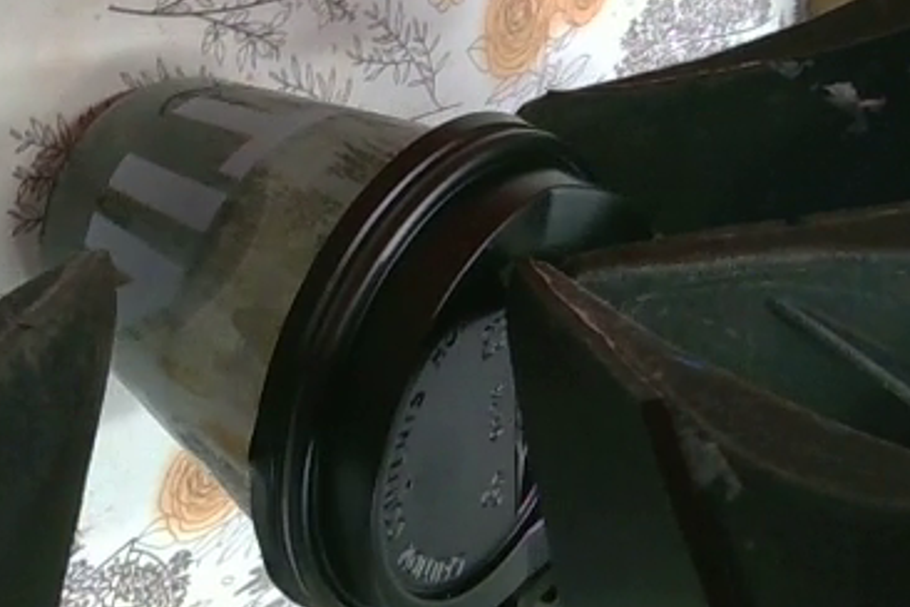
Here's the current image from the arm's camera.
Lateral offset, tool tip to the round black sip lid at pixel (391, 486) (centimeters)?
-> right: 1.2 centimeters
